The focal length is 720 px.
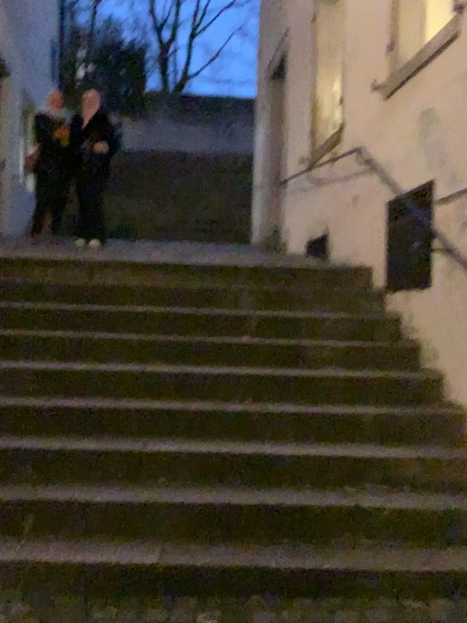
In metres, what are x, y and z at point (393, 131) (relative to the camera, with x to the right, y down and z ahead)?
(1.05, -1.17, 4.83)

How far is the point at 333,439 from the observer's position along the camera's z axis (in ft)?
12.1

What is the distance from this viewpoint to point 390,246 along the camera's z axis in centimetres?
476

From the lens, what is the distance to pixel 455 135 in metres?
3.87

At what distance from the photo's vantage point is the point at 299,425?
373cm

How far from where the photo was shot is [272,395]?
157 inches

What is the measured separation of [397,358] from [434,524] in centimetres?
140

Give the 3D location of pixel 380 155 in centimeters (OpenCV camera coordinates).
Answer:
(101, -107, 506)

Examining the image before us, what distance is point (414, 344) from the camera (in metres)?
4.32

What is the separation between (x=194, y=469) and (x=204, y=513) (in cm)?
31

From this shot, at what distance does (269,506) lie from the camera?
322 cm

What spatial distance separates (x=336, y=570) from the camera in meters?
2.90

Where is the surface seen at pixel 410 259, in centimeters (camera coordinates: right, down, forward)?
(107, -31, 441)

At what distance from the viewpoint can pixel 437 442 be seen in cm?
371
